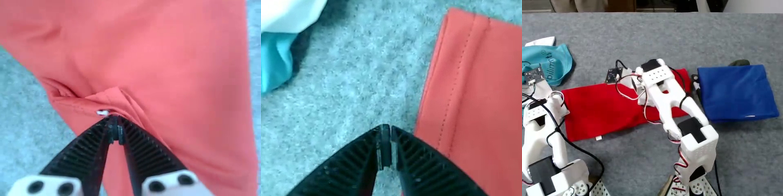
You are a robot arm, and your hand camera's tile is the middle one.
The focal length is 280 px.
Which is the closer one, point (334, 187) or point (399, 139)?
point (334, 187)

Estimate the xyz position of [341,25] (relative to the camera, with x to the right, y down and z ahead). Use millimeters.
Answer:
(-24, -35, 134)

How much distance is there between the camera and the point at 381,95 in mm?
138

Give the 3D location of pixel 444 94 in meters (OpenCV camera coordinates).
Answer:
(0.025, -0.002, 0.134)

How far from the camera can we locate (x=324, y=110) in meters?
0.140

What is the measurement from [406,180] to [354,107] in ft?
0.174

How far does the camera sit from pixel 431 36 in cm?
13.3

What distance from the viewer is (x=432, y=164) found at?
10.1cm

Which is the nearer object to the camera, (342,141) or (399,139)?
(399,139)

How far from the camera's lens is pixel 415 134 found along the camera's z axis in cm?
13.7

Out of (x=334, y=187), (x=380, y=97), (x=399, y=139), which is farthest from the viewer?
(x=380, y=97)

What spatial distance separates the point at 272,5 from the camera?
10.5 cm

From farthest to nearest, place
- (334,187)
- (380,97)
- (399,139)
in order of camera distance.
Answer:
(380,97), (399,139), (334,187)

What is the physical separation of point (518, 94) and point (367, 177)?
8.2 centimetres

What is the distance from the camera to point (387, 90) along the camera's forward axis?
137 millimetres

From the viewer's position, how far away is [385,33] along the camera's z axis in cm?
13.4

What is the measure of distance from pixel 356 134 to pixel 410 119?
0.028 m

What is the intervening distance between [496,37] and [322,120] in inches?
3.64

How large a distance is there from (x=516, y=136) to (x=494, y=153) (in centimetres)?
1.3

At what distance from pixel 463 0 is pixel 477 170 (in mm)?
82

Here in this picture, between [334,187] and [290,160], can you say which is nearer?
[334,187]

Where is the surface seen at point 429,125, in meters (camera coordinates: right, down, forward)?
(0.018, 0.013, 0.136)

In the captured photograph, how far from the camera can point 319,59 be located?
13.7cm
